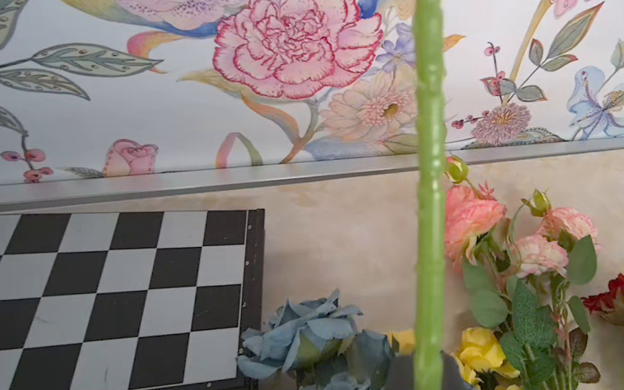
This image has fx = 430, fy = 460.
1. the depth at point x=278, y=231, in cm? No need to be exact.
about 49 cm
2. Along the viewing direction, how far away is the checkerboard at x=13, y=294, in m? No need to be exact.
about 0.41 m
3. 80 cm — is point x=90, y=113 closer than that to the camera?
yes
